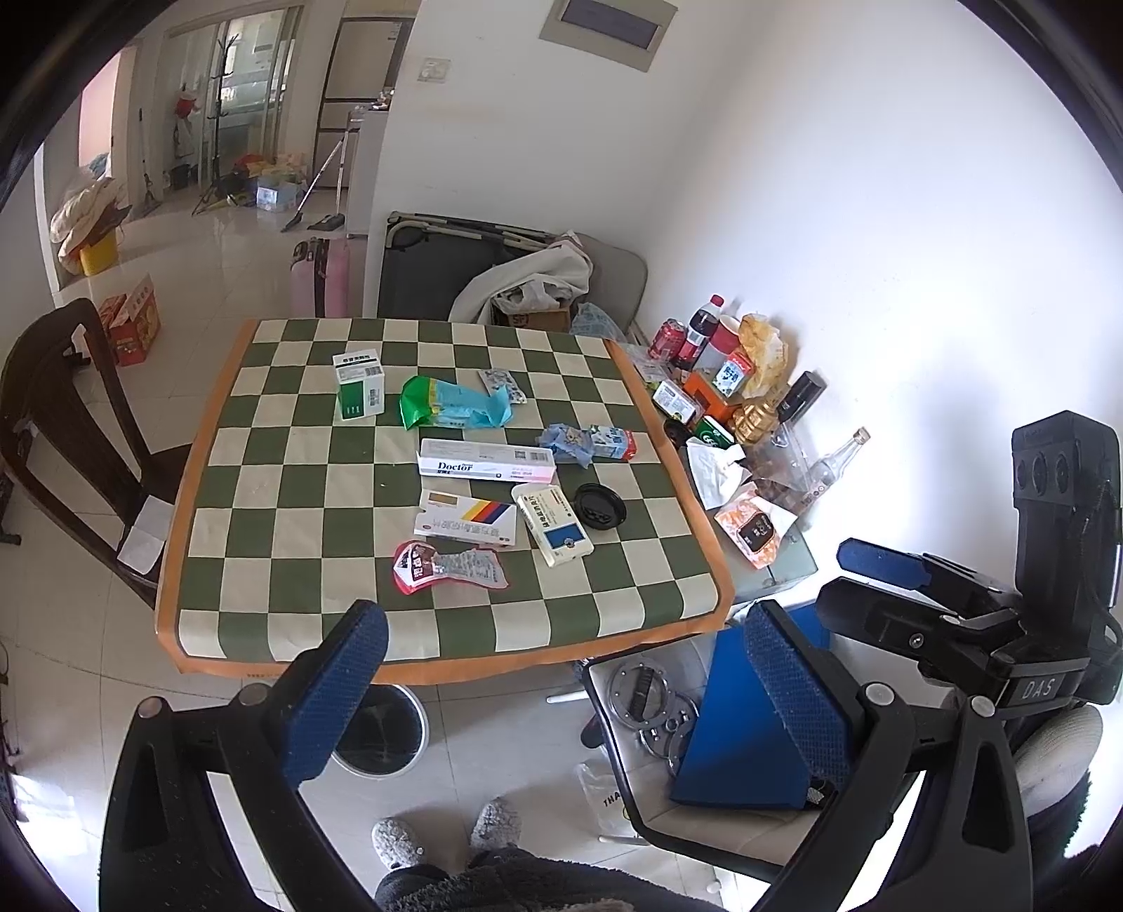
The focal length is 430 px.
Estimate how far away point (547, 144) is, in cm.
112.7
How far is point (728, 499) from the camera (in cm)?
76.3
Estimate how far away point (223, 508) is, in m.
0.487
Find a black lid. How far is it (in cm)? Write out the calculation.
Pixel: (598, 504)
Edges: (579, 487), (617, 525)
Span in pixels = sqrt((617 - 579)^2 + (525 - 487)^2) = 54 px
Physical span ≈ 9.1 cm
Depth = focal length * physical span / span in pixels = 430 * 9.1 / 54 = 72.5 cm
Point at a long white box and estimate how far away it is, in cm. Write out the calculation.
Pixel: (442, 457)
Edges: (418, 456), (554, 467)
Span in pixels = sqrt((554 - 418)^2 + (467 - 456)^2) = 136 px
Physical span ≈ 21.4 cm
Depth = focal length * physical span / span in pixels = 430 * 21.4 / 136 = 67.7 cm
